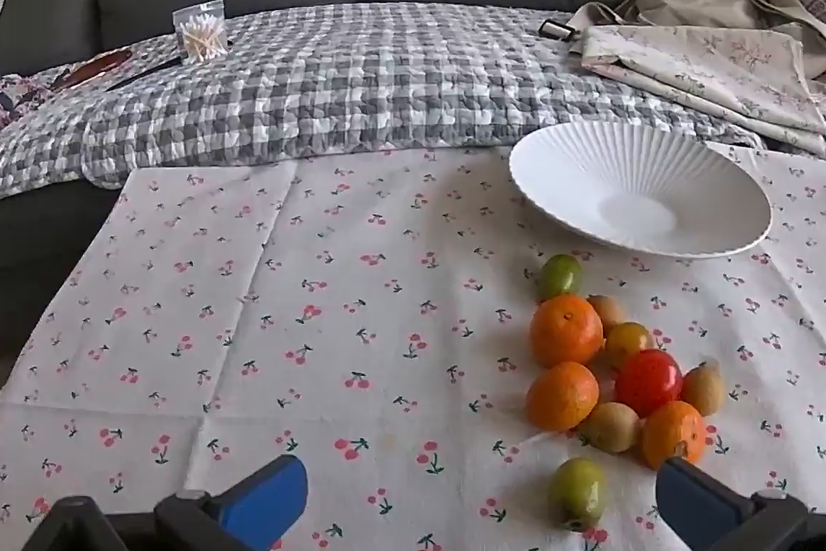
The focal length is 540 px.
**If you had to point to where the small green-yellow oval fruit seen at column 610, row 428 isn't, would you point right or left of centre?**
left

**Turning the image 90 degrees counterclockwise, in which half would the green fruit seen at column 579, row 482 land, bottom or top?**
top

